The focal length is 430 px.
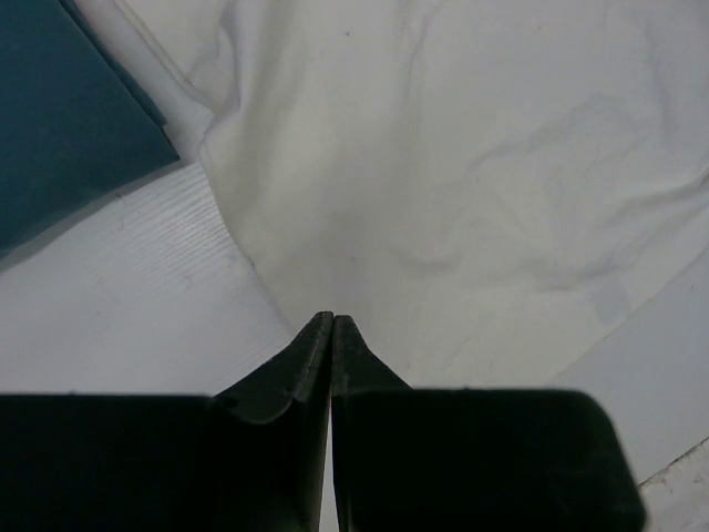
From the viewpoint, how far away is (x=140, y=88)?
225mm

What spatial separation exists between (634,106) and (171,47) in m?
0.301

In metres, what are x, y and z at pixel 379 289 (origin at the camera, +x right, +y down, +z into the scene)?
(0.020, 0.011, 0.288)

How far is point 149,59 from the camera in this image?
0.247 metres

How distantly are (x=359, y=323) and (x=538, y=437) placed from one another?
0.852 feet

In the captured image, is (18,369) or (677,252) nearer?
(18,369)

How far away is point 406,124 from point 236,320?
165 millimetres

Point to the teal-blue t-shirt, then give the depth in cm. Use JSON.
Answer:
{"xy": [67, 111], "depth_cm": 20.3}

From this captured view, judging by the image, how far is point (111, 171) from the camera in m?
0.220

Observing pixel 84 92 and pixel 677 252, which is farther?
pixel 677 252

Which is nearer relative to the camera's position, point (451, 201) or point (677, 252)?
point (451, 201)

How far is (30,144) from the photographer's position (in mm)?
202

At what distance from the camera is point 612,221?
0.996ft

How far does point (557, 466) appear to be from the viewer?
0.030m

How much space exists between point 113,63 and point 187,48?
50 mm

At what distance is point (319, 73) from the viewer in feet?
0.857

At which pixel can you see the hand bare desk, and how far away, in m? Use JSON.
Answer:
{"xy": [111, 299], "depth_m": 0.266}

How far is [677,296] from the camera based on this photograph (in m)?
0.321

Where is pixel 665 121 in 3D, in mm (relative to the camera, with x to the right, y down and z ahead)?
(219, -105, 297)
